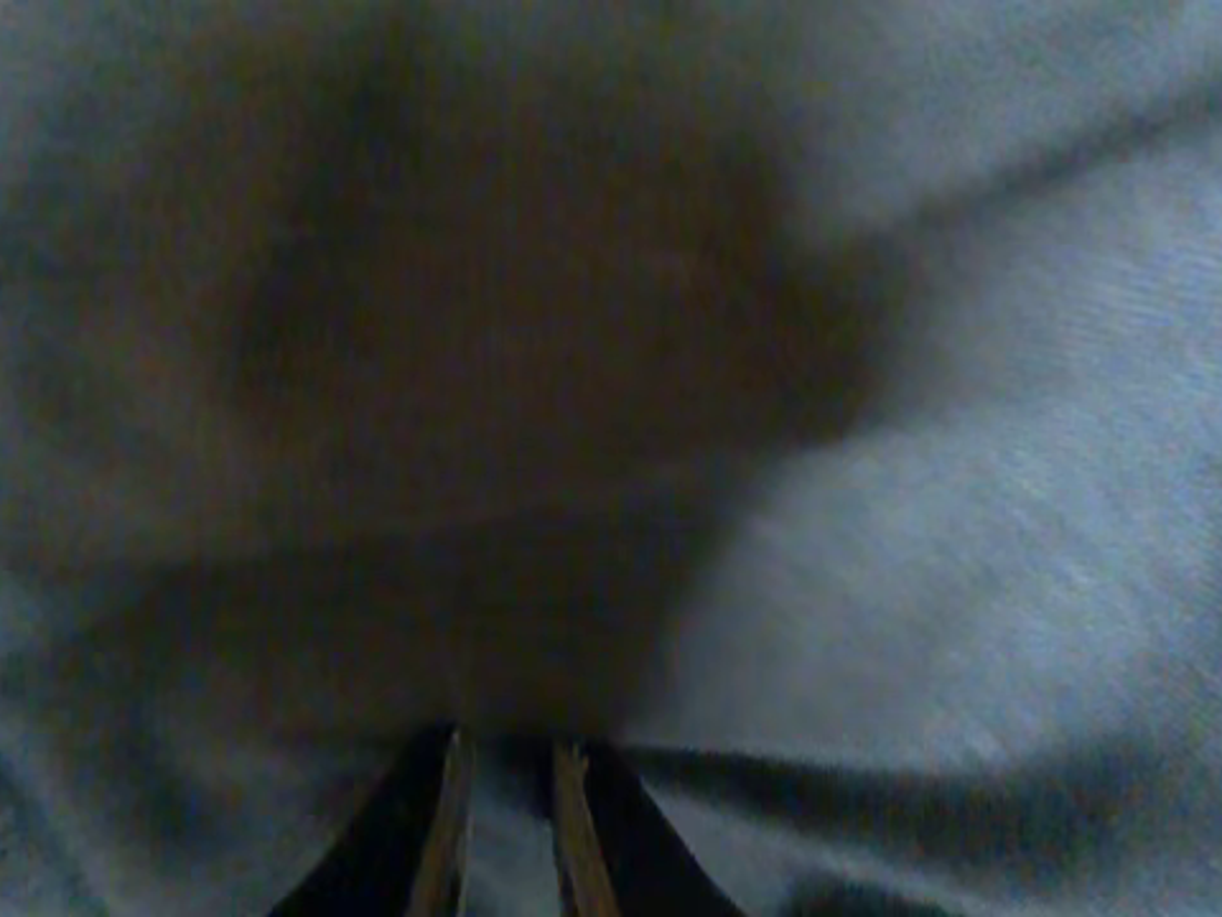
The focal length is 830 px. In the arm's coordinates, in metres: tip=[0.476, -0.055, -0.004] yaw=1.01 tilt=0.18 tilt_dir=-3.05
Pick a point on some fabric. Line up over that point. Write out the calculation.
Fabric: at (978, 714)
Going straight down, the gripper lands at: (513, 740)
Offset right in the picture ≈ 0.053 m
Offset up in the picture ≈ 0.006 m
Picture right, in the arm's axes = (cos(yaw), sin(yaw)) = (cos(1.01), sin(1.01)) = (0.532, 0.847)
Picture up, in the arm's axes = (-sin(yaw), cos(yaw)) = (-0.847, 0.532)
Move = offset right × picture right + offset up × picture up = 0.053 × (0.532, 0.847) + 0.006 × (-0.847, 0.532) = (0.023, 0.048) m
Target = tip + move = (0.476, -0.055) + (0.023, 0.048) = (0.499, -0.007) m
Distance to move = √(0.023² + 0.048²) = 0.053 m
Lined up before moving (within 0.02 m)? 0.053 ≥ 0.02, so no
